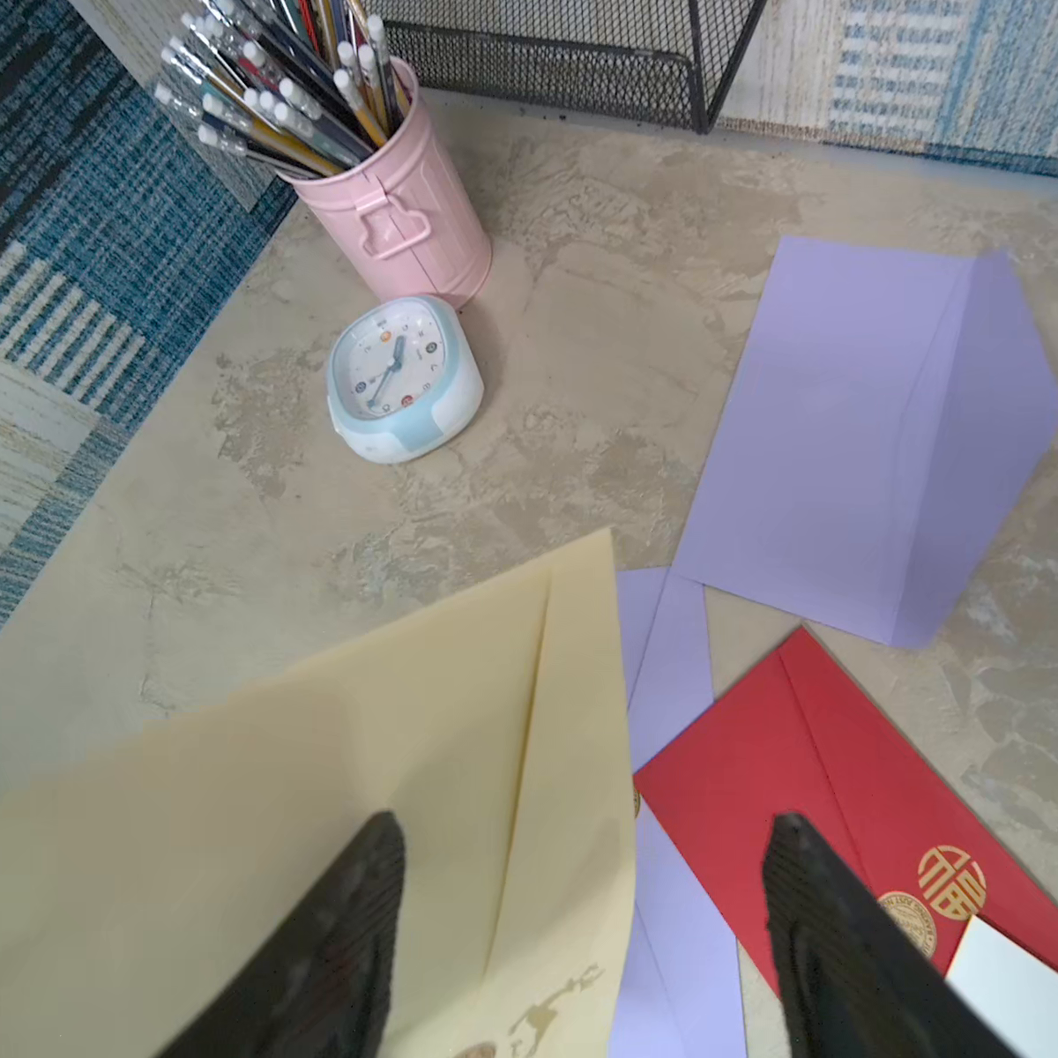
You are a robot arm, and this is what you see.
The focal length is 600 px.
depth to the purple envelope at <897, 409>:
327 mm.
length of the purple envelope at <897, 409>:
220 mm.
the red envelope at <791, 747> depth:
282 mm.
